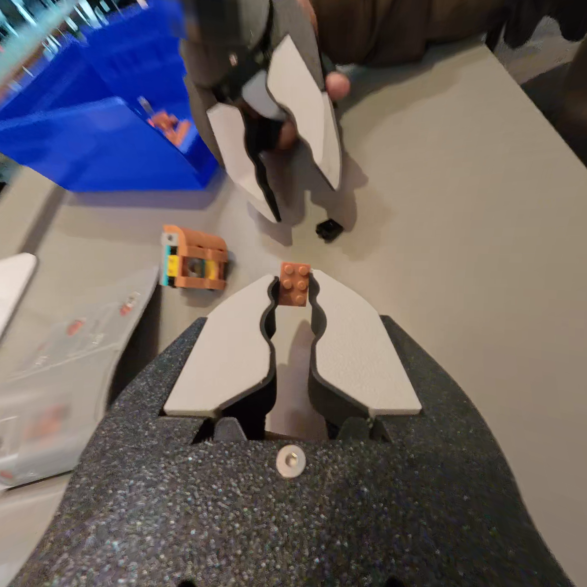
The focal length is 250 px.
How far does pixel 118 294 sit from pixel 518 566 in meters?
0.296

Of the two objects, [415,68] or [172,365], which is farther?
[415,68]

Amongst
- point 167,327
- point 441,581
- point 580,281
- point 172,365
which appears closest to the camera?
point 441,581

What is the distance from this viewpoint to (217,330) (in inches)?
3.48

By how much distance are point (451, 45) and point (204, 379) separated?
40.0cm

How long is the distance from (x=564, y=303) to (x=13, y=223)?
2.185 feet

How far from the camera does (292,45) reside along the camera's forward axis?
153 mm

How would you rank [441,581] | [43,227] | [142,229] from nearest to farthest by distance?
[441,581] < [142,229] < [43,227]

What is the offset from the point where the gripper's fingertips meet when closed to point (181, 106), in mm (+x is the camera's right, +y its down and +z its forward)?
(-176, -286, 246)

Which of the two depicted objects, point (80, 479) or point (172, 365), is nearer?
point (80, 479)

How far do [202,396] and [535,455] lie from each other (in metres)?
0.160

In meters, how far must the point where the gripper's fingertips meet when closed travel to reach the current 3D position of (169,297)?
0.146

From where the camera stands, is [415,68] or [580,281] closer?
[580,281]

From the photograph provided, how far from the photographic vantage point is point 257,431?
159 millimetres

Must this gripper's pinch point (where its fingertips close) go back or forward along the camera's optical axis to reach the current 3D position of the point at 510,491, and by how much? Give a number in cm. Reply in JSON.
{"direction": "back", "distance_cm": 9.5}

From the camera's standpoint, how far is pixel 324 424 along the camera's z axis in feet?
0.497

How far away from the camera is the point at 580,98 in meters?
0.201

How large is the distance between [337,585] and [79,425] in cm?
18.9

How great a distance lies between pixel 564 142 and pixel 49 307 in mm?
499

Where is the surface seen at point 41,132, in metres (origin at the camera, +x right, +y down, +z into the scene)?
(-0.259, -0.165, 0.252)

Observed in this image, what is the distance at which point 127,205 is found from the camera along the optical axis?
319 millimetres

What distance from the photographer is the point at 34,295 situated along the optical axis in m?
0.296

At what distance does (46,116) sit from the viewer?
8.96 inches

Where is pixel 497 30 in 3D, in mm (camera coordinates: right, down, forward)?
(208, -269, 252)

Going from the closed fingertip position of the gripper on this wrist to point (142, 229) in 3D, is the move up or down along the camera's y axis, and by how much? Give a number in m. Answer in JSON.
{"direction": "up", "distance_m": 0.065}

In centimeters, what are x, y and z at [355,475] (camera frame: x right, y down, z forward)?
(1.2, 3.5, 4.8)

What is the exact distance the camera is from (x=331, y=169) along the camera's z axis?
0.166m
